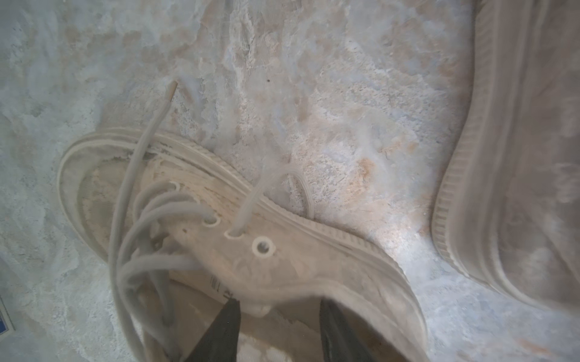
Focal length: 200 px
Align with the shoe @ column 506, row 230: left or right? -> Right.
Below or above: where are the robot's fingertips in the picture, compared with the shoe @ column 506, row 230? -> Below.
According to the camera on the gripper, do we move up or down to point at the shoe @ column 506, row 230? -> Up.
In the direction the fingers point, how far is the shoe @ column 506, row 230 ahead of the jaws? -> 1.6 centimetres.
